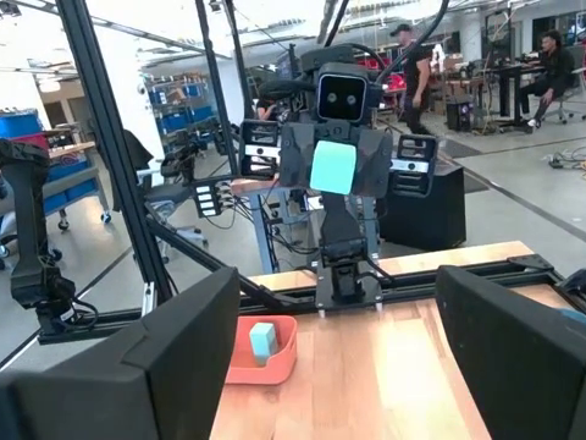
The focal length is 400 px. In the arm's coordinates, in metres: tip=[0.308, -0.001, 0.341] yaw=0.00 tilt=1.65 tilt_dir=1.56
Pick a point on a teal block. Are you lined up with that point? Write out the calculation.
Teal block: pixel (335, 163)
Spot straight below the gripper: below the image
Offset right in the image ≈ 0.011 m
Offset up in the image ≈ 0.203 m
Image right, in the arm's axes = (cos(yaw), sin(yaw)) = (cos(0.00), sin(0.00)) = (1.000, 0.000)
Image up, in the arm's axes = (-sin(yaw), cos(yaw)) = (0.000, 1.000)
Move = offset right · image right + offset up · image up = 0.011 · (1.000, 0.000) + 0.203 · (0.000, 1.000) = (0.011, 0.203) m
Goal = tip + move = (0.308, -0.001) + (0.011, 0.203) = (0.319, 0.202) m
Distance to move = √(0.011² + 0.203²) = 0.203 m
Lined up (within 0.02 m)? 0.203 ≥ 0.02, so no
